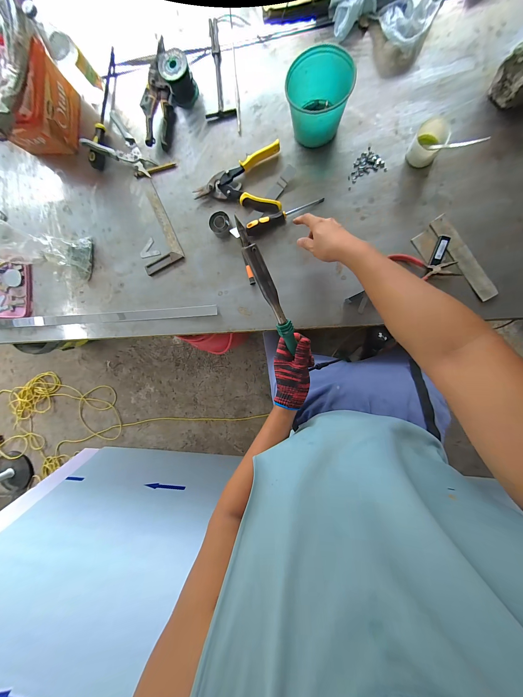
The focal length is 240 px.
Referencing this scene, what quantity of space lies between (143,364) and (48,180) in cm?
99.0

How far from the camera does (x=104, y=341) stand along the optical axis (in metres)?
1.510

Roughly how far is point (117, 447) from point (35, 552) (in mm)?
640

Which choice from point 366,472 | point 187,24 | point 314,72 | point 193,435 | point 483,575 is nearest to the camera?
point 483,575

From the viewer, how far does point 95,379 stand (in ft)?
5.126

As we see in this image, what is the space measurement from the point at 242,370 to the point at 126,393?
2.570ft

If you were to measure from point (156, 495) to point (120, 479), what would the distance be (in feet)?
0.843

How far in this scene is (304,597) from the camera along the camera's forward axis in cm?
19.0

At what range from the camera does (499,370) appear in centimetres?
25.0

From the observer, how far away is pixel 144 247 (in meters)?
0.648

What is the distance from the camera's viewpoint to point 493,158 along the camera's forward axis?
0.518 m

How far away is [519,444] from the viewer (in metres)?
0.208

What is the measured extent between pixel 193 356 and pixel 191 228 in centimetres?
91.7

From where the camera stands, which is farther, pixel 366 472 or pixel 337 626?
pixel 366 472

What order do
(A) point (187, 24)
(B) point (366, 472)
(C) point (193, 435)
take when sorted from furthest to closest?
(C) point (193, 435), (A) point (187, 24), (B) point (366, 472)

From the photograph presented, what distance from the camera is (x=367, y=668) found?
14.7 centimetres

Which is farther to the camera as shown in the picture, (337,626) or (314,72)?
(314,72)

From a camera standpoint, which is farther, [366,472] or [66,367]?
[66,367]

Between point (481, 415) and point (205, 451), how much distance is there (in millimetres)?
1468

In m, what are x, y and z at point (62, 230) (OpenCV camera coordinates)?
(-0.573, -0.340, 0.681)

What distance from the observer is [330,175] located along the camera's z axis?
0.577 m

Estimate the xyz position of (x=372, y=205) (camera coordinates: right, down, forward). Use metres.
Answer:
(0.264, -0.341, 0.563)

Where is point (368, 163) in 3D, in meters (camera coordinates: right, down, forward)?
(0.253, -0.436, 0.557)
